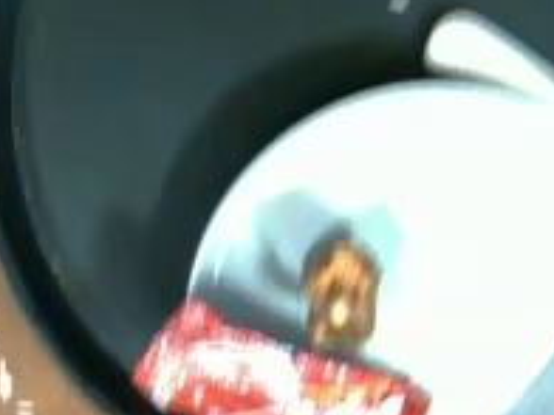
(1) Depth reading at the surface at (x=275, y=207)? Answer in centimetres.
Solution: roughly 37.6 cm
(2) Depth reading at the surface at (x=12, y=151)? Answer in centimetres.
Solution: roughly 34.7 cm
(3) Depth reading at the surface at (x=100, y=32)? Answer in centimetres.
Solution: roughly 34.5 cm
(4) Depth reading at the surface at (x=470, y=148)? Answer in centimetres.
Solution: roughly 38.3 cm
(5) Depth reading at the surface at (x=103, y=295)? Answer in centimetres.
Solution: roughly 37.7 cm
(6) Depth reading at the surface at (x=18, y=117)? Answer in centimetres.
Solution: roughly 34.7 cm
